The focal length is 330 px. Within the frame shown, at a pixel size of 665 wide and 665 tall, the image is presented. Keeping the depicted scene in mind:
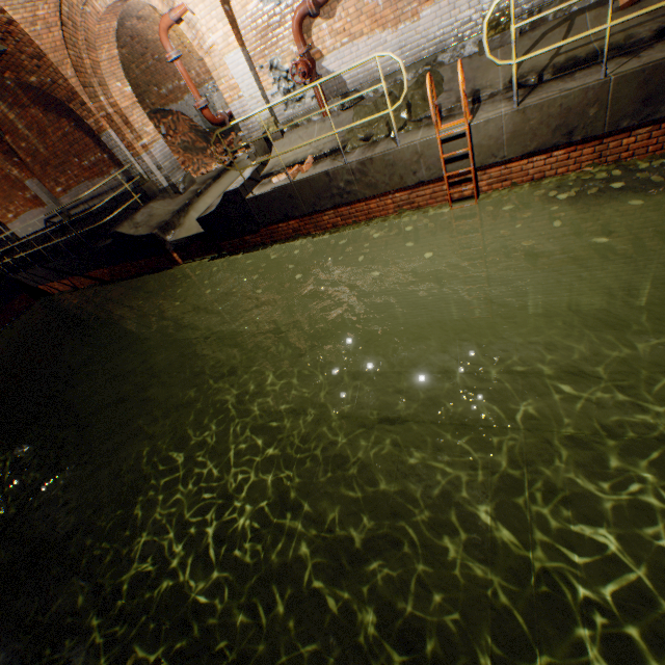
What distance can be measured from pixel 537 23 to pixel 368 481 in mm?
9156

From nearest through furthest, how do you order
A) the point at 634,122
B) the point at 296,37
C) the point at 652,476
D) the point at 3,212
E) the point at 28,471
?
the point at 634,122 < the point at 652,476 < the point at 296,37 < the point at 28,471 < the point at 3,212

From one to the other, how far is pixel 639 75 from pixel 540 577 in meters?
7.15

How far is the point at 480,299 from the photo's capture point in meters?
7.57

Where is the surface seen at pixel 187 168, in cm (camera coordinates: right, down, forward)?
(-551, -622, 1263)

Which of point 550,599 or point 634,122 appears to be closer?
point 634,122

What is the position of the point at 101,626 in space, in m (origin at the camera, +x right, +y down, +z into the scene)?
(-5.06, 6.42, 7.27)

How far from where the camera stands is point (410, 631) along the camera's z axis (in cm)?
547

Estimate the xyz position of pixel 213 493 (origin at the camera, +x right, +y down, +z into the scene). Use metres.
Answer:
(-3.18, 4.29, 8.89)

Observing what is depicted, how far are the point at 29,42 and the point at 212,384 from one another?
965 centimetres

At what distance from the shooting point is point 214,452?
9852mm

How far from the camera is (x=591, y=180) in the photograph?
17.2 feet

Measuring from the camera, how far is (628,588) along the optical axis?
4855 millimetres

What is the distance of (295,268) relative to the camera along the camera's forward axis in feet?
27.9

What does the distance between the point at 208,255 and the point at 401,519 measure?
8.13 metres

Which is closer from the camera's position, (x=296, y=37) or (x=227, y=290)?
(x=296, y=37)

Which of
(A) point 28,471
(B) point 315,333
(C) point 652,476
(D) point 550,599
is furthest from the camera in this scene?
(A) point 28,471

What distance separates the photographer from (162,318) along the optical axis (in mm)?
12352

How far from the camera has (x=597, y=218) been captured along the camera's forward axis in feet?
18.4

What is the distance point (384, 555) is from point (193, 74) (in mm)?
16664

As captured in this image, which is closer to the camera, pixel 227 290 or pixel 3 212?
pixel 227 290

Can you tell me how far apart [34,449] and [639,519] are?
1806 centimetres

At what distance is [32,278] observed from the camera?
12828 millimetres
